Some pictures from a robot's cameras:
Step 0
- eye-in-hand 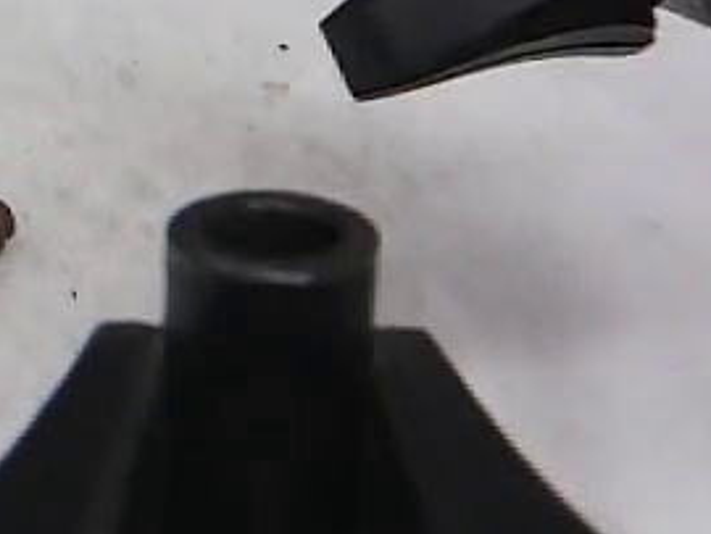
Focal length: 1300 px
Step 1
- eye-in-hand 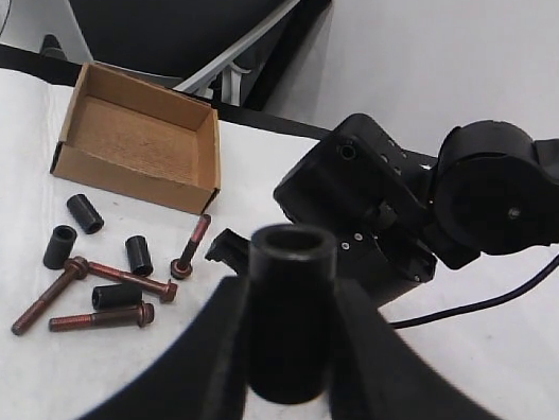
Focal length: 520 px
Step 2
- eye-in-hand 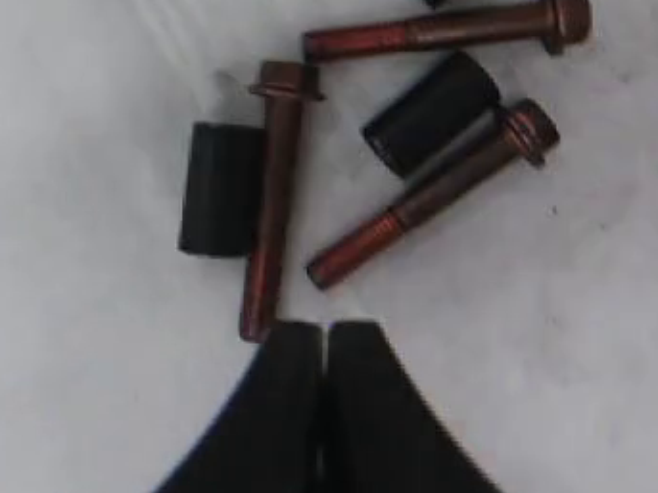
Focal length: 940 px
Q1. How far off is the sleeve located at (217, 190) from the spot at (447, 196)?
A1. Roughly 5.9 centimeters

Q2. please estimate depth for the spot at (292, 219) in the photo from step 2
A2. Roughly 25.3 centimeters

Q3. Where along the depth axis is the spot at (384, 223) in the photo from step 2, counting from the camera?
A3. Roughly 24.6 centimeters

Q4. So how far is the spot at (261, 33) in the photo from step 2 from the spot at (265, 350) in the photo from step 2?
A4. Roughly 15.5 centimeters

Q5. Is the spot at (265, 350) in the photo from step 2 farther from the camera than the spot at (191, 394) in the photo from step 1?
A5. Yes

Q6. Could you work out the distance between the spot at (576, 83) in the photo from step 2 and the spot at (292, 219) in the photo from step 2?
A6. Roughly 8.5 centimeters

